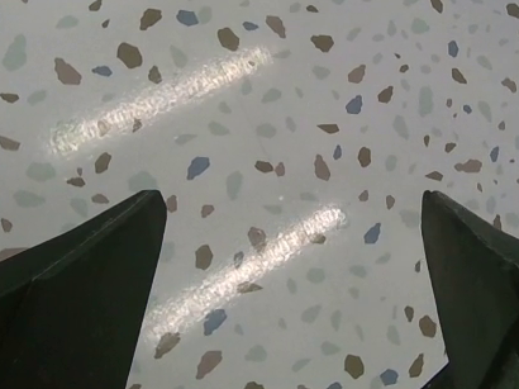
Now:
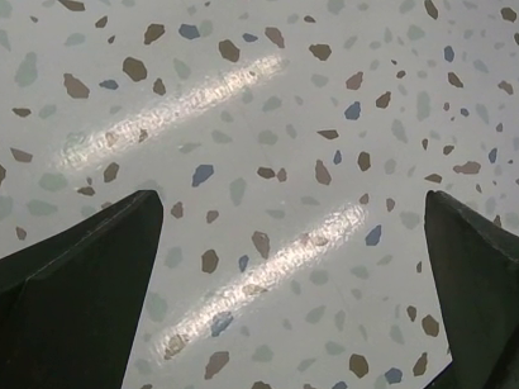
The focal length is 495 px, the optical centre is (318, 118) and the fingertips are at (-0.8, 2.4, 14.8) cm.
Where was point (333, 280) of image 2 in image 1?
[330, 279]
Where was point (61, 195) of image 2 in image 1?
[49, 186]
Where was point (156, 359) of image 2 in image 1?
[146, 358]
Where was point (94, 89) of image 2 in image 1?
[86, 75]
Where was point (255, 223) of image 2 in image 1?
[251, 219]
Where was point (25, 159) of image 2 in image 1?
[12, 146]
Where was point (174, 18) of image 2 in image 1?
[171, 3]
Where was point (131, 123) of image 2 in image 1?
[124, 112]
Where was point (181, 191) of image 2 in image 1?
[175, 184]
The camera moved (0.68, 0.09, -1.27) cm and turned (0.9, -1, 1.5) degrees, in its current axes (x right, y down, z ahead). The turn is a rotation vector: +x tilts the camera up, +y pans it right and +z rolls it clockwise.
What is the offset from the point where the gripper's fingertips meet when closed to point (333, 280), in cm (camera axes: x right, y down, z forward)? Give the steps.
In image 1: (330, 279)
Lens distortion: small
Corrected for the turn = (330, 279) rotated by (-0.9, 1, -1.5) degrees = (343, 287)
Disparity in x = 343 - 333 = 10 px
Pixels from centre = 343 - 318 = 25 px
Depth = (focal length × move right - pixels from centre × move ahead) / disparity = (495 × 0.68 - 25 × (-1.27)) / 10 = (336.6 - (-31.75)) / 10 = 368.35 / 10 = 36.8 cm
Right of the camera = (x - centre x) × depth / focal length = (333 - 318) × 36.8 / 495 = 1.1 cm
Down from the camera = (y - centre y) × depth / focal length = (280 - 118) × 36.8 / 495 = 12.0 cm
From the fingertips = (right, down, depth) - fingertips = (1.1, 12.0, 36.8) - (-0.8, 2.4, 14.8) = (1.9, 9.6, 22.0) cm
Would closing now pinch that exact spot? no
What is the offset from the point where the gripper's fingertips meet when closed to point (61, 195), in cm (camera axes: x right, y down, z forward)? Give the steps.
In image 1: (49, 186)
Lens distortion: small
Corrected for the turn = (49, 186) rotated by (-0.9, 1, -1.5) degrees = (61, 200)
Disparity in y = 200 - 195 = 5 px, too small to triangulate
Depth ≈ 31.5 cm
Right of the camera ≈ -16.5 cm
Down from the camera ≈ 5.0 cm
From the fingertips = (right, down, depth) - fingertips = (-16.5, 5.0, 31.5) - (-0.8, 2.4, 14.8) = (-15.7, 2.6, 16.7) cm
Would closing now pinch that exact spot? no
